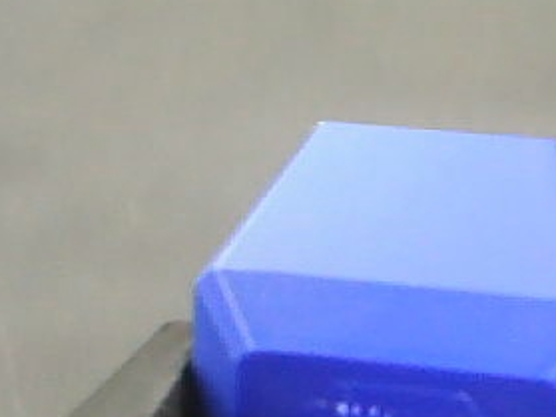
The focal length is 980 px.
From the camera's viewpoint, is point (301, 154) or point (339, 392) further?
point (301, 154)

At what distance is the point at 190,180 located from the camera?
63.6 centimetres

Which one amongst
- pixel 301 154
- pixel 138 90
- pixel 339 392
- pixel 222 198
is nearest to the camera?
pixel 339 392

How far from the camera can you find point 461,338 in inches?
3.97

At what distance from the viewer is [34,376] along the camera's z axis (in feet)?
1.702

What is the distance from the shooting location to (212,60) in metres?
0.762

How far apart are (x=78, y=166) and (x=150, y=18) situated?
0.213 metres

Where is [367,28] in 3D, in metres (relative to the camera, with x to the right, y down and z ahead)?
(0.070, -0.141, 0.767)

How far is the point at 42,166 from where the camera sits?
0.677m

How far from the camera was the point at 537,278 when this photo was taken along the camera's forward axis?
11.0cm

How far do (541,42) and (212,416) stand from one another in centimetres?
64.9

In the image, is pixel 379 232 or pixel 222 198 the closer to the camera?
pixel 379 232

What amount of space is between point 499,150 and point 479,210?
0.027 m

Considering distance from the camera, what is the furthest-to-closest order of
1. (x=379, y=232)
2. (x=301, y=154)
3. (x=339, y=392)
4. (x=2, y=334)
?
(x=2, y=334)
(x=301, y=154)
(x=379, y=232)
(x=339, y=392)

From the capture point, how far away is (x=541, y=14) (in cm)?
74.2

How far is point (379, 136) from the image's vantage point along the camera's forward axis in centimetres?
16.3

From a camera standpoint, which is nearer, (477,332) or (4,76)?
(477,332)

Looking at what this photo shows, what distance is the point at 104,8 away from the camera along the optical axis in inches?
34.16

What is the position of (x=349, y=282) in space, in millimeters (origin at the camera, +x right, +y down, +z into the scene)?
(8, 8, 111)

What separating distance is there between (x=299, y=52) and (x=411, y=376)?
66.3 cm

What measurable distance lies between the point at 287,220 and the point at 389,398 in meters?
0.036

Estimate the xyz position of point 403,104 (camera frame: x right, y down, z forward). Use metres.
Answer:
(0.086, -0.071, 0.668)
